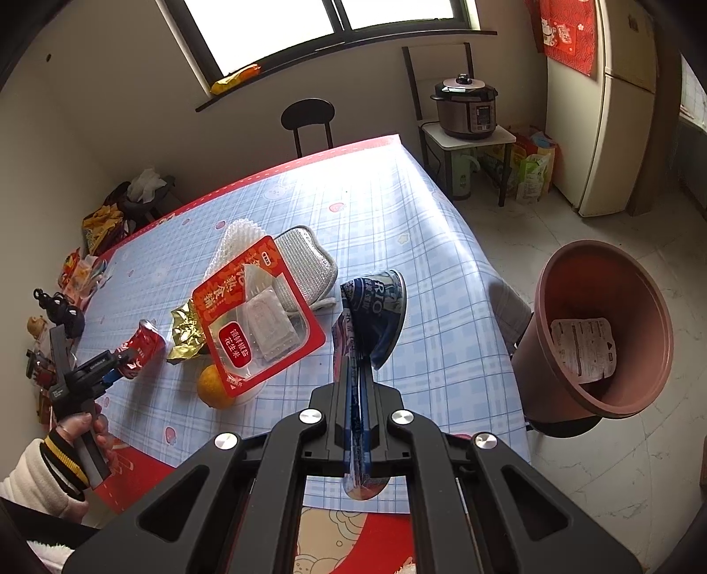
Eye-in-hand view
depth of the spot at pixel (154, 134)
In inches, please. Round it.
39 inches

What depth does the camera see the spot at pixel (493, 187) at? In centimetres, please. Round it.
135 centimetres

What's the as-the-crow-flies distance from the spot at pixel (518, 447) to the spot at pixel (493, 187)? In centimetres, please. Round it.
157 centimetres

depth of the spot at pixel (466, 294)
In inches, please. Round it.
9 inches

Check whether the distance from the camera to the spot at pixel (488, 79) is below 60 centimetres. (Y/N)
N

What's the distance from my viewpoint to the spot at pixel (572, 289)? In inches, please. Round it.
13 inches

